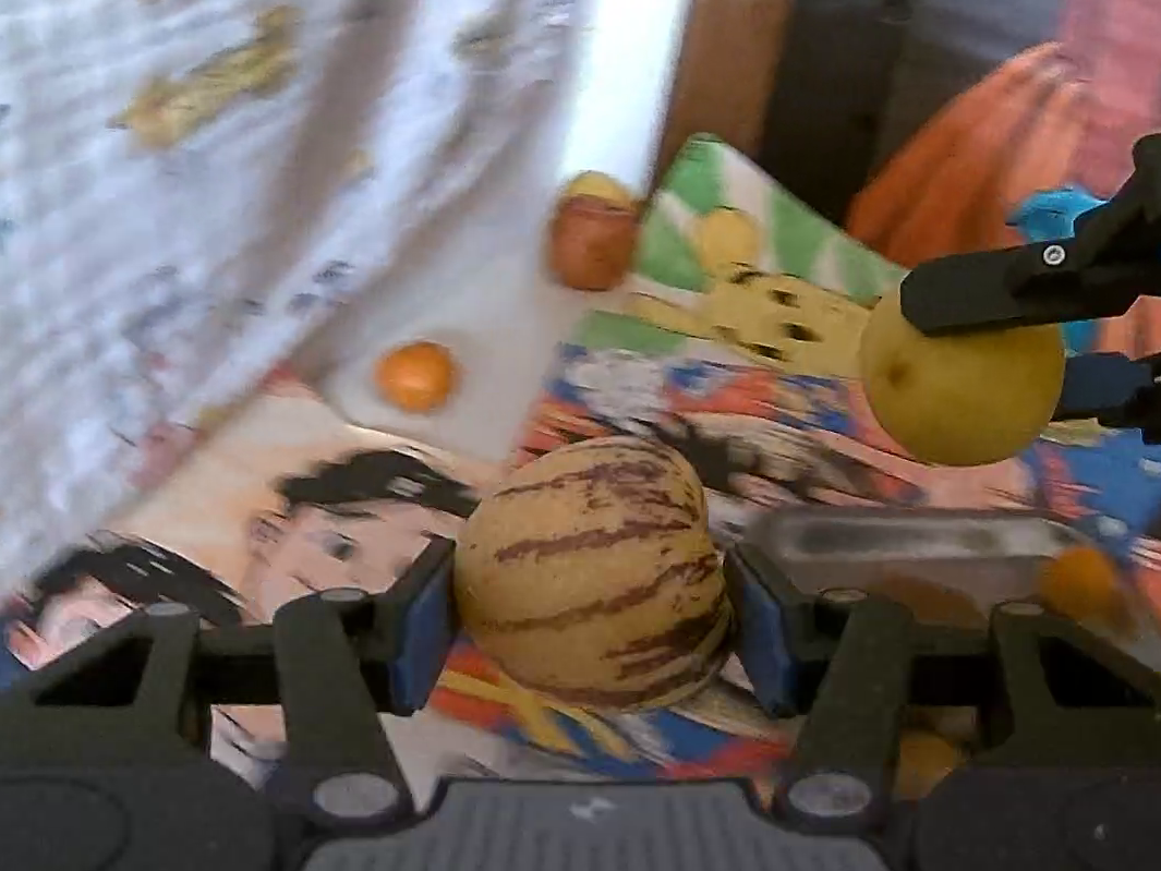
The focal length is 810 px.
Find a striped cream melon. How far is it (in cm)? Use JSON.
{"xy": [589, 584], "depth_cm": 11.9}
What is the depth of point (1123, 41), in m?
0.64
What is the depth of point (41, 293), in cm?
17.2
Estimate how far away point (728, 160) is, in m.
0.60
